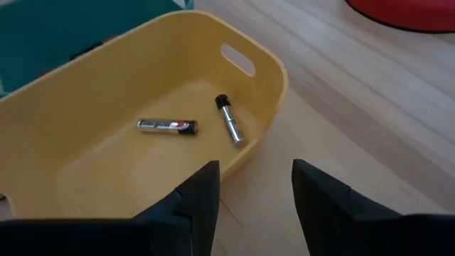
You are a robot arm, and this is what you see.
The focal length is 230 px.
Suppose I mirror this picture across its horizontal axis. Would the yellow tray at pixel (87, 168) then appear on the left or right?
left

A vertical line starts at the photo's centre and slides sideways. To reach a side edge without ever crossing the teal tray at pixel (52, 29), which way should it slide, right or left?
right

